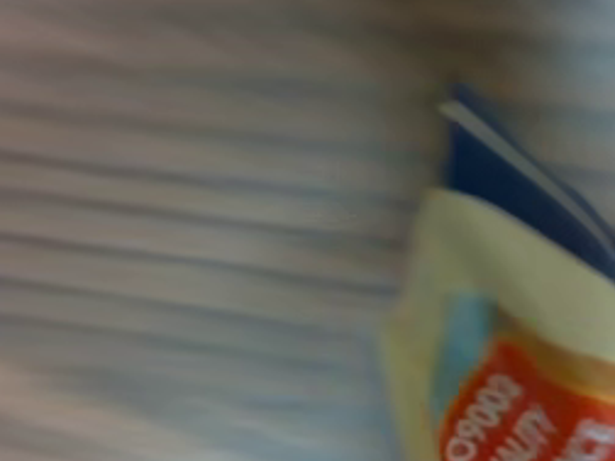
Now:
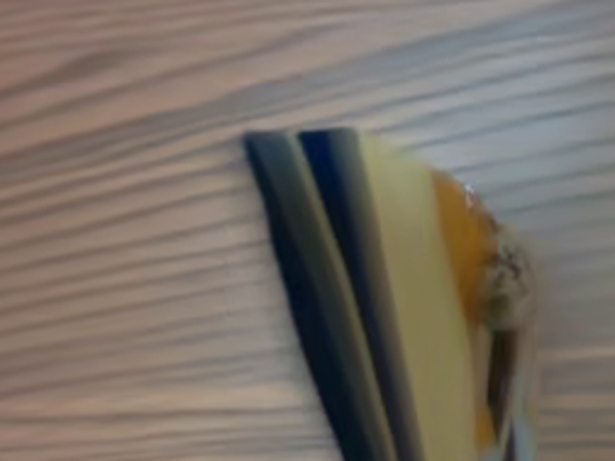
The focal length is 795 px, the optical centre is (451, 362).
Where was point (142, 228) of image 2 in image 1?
out of view
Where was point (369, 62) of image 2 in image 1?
out of view
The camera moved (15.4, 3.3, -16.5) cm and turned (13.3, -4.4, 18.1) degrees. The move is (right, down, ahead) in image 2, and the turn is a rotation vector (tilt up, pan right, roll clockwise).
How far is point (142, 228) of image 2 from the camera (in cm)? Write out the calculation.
In image 1: out of view, so can't triangulate
Depth by eye ≈ 28.1 cm
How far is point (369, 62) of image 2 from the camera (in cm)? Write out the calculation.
In image 1: out of view, so can't triangulate
Depth by eye ≈ 27.2 cm
